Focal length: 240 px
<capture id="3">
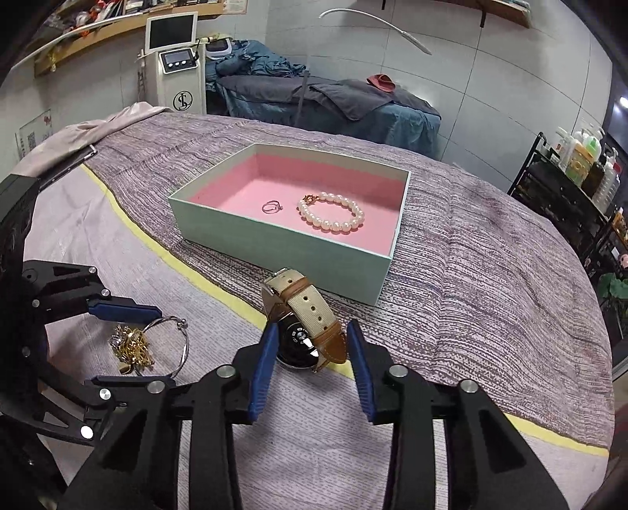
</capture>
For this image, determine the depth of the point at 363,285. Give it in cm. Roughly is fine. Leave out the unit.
16
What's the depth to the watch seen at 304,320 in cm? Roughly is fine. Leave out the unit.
11
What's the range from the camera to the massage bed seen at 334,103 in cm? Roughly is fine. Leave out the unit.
73
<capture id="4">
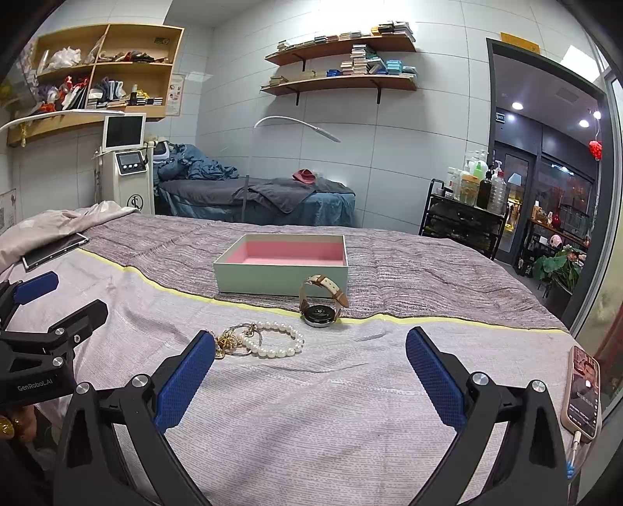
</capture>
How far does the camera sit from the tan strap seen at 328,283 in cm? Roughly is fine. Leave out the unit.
27
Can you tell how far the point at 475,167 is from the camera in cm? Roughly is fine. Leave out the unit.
81
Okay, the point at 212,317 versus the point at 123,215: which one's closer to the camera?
point at 212,317
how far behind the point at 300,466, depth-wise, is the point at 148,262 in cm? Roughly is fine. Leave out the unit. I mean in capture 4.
29
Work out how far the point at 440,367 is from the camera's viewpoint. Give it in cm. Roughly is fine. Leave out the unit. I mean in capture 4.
7
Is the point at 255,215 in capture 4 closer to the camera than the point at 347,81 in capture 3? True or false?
false
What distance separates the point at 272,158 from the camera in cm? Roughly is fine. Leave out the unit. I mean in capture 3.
28
